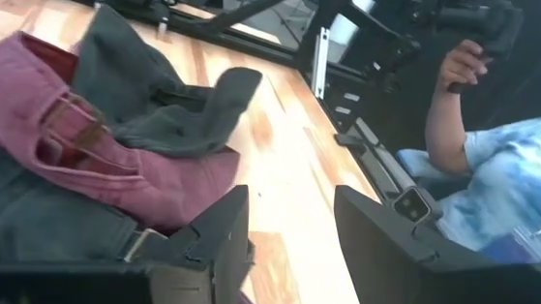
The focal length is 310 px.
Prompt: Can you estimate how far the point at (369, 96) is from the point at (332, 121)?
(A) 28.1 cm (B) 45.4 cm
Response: (A)

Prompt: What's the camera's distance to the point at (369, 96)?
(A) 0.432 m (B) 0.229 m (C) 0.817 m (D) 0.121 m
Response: (C)

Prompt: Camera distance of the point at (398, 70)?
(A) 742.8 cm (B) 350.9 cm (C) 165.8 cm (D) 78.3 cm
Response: (D)

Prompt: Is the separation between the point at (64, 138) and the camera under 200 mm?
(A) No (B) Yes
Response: (B)

